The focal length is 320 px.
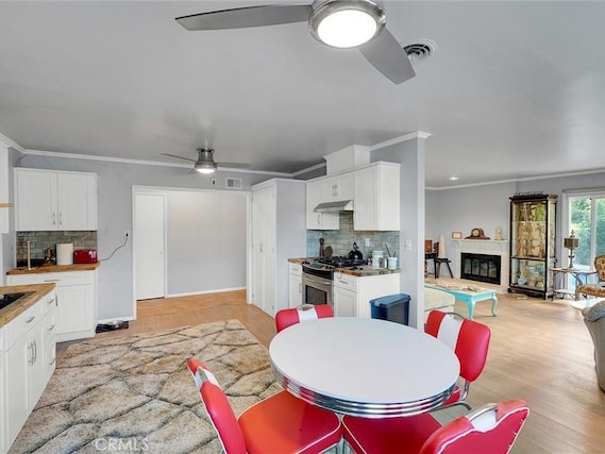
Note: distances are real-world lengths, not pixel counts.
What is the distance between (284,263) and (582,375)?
3711mm

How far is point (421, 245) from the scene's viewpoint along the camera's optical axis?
11.2 feet

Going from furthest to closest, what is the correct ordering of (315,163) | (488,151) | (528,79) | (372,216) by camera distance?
(315,163) → (488,151) → (372,216) → (528,79)

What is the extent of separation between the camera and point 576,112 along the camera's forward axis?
108 inches

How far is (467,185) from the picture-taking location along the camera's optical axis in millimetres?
7838

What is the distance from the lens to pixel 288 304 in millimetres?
4969

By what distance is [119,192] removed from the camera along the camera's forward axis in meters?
4.88

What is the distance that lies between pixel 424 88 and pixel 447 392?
203cm

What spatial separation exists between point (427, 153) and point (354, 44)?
3.61 metres

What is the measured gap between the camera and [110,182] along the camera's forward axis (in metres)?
4.83

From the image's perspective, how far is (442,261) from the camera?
26.6 feet

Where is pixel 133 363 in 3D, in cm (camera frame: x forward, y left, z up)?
(333, 173, -140)

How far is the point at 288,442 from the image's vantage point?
54.5 inches

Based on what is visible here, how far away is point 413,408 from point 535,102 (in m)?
2.66

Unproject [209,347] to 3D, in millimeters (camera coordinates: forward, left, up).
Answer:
(3747, 1074, -1405)

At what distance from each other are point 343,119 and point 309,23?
191 cm

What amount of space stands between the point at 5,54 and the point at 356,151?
126 inches

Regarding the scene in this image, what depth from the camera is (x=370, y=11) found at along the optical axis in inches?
43.4

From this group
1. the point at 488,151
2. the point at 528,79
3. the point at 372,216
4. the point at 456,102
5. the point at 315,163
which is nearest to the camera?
the point at 528,79

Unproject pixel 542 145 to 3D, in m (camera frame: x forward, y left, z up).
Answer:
(3.93, -3.08, 1.05)

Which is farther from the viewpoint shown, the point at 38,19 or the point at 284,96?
the point at 284,96

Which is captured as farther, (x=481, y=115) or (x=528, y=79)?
(x=481, y=115)
